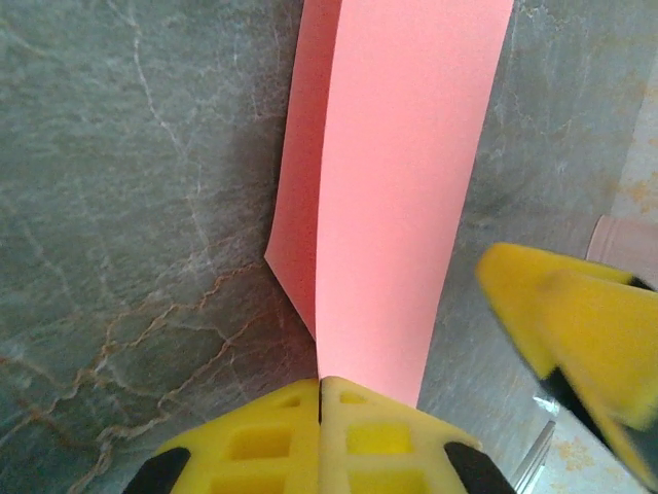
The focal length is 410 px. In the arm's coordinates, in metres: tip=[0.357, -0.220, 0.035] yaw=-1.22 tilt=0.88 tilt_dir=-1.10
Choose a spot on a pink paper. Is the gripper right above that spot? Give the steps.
Pink paper: pixel (389, 159)
Spot straight below the gripper: (267, 362)
Error right in the image ≈ 0.051 m
Error up in the image ≈ 0.047 m
Image right, in the arm's axes = (cos(yaw), sin(yaw)) = (cos(-1.22), sin(-1.22)) = (0.344, -0.939)
Image up, in the arm's axes = (-sin(yaw), cos(yaw)) = (0.939, 0.344)
Move = error right × image right + error up × image up = 0.051 × (0.344, -0.939) + 0.047 × (0.939, 0.344) = (0.062, -0.032) m
Target = tip + move = (0.357, -0.220) + (0.062, -0.032) = (0.419, -0.252) m
Length of the move = √(0.062² + (-0.032)²) = 0.070 m
Lined up (within 0.02 m)? 0.070 ≥ 0.02, so no
